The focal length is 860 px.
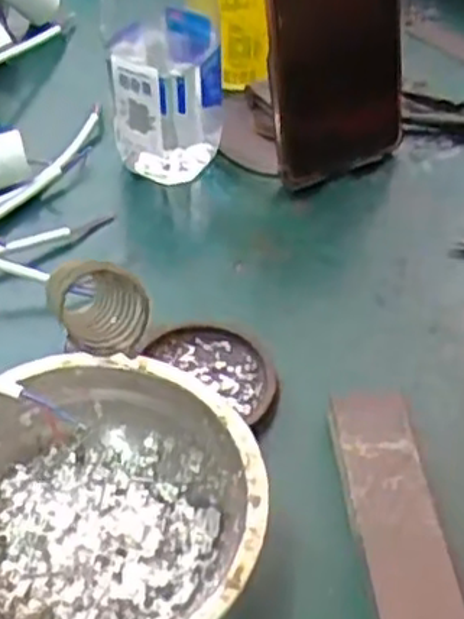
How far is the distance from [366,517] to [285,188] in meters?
0.20

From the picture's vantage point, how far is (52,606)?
0.985 ft

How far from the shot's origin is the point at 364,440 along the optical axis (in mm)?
345

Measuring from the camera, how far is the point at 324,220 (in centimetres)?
44.9

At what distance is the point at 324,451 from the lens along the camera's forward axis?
363 mm

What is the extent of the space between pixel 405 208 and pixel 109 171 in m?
0.16

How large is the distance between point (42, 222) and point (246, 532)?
248 millimetres

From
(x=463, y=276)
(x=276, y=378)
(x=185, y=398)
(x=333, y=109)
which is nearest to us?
(x=185, y=398)

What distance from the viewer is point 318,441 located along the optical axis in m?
0.37

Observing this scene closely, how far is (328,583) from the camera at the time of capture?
0.33 m

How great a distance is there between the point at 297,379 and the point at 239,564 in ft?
0.37

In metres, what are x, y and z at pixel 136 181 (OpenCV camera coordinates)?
(-0.053, -0.072, 0.476)

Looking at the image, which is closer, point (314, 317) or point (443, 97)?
point (314, 317)

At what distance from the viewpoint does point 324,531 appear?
339 mm

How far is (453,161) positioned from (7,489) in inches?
11.35

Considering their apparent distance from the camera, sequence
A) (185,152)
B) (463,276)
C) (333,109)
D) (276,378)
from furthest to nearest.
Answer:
1. (333,109)
2. (185,152)
3. (463,276)
4. (276,378)

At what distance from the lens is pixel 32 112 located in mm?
535

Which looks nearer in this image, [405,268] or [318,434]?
[318,434]

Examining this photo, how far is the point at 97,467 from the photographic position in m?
0.35

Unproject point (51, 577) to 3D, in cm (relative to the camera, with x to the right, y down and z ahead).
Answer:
(-6.6, 9.7, 30.9)

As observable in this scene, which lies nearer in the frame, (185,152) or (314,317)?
(314,317)

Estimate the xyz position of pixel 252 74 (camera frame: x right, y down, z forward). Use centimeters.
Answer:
(1.2, -13.7, 50.2)

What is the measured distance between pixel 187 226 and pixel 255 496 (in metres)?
0.19
